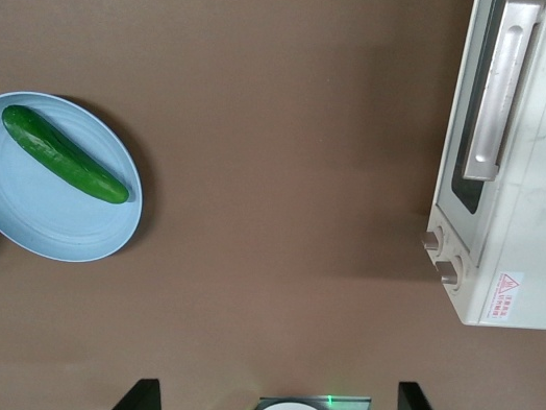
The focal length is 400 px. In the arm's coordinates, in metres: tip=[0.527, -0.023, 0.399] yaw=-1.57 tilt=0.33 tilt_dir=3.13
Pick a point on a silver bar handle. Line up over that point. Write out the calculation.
Silver bar handle: at (521, 13)
Where the gripper would land: (305, 148)
Offset right in the picture ≈ 0.160 m
Offset up in the picture ≈ 0.137 m
Picture right, in the arm's axes = (cos(yaw), sin(yaw)) = (cos(-1.57), sin(-1.57)) = (0.001, -1.000)
Picture up, in the arm's axes = (-sin(yaw), cos(yaw)) = (1.000, 0.001)
Move = offset right × picture right + offset up × picture up = 0.160 × (0.001, -1.000) + 0.137 × (1.000, 0.001) = (0.137, -0.160) m
New position = tip + move = (0.527, -0.023) + (0.137, -0.160) = (0.664, -0.183) m
Length of the move = √(0.137² + (-0.160)²) = 0.211 m
Lined up before moving (within 0.02 m)? 0.211 ≥ 0.02, so no
